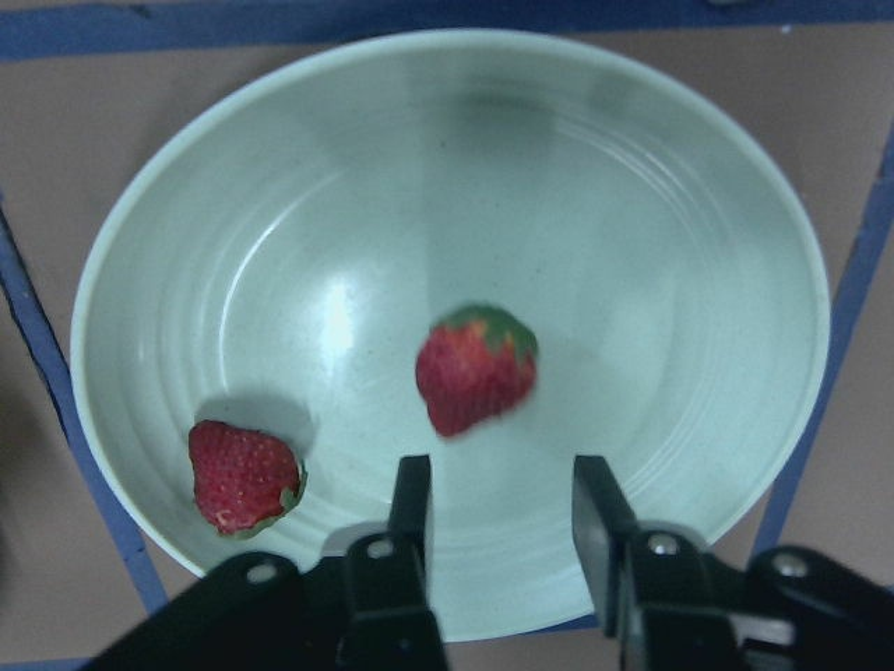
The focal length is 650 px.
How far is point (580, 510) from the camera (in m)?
0.153
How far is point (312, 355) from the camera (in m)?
0.185
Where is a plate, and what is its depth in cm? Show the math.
Pixel: (401, 178)
Opposite edges: (100, 232), (807, 419)
Size in the image = √((807 - 100)² + (419 - 232)²) = 731 px
Physical size ≈ 18.8 cm
Depth = focal length · physical size / size in the image = 650 · 18.8 / 731 = 16.7 cm
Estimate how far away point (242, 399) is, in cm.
19.0
